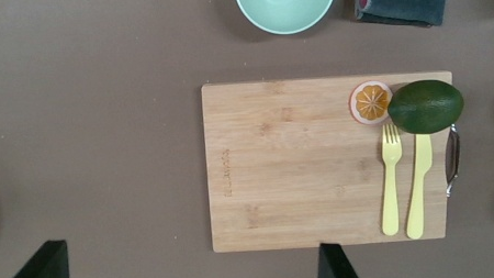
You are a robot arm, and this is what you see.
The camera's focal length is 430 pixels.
Query: Along the approach direction, how far is the cutting board at [294, 167] past the fingertips? Tell me briefly.
Result: I'd say 40.4 cm.
Query: Would you say the cutting board at [294, 167] is left or right of the gripper? Tell me briefly.
Result: Going by the photo, right.
